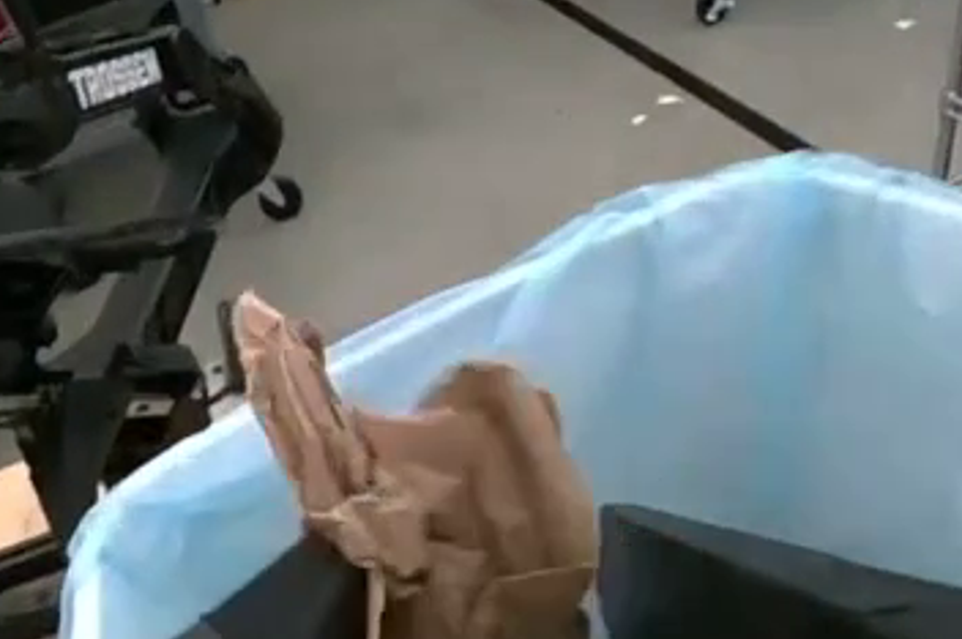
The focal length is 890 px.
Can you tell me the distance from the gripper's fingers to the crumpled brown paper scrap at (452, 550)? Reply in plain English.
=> The straight-line distance between the gripper tips and the crumpled brown paper scrap at (452, 550) is 0.5 inches.
